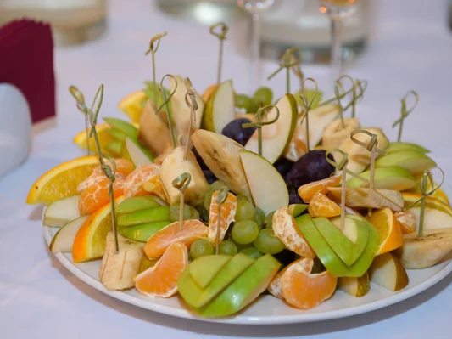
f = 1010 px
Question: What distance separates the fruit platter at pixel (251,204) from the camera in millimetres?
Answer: 715 mm

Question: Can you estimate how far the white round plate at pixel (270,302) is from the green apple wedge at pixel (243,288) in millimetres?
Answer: 30 mm

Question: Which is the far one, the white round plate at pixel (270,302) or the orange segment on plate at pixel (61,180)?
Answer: the orange segment on plate

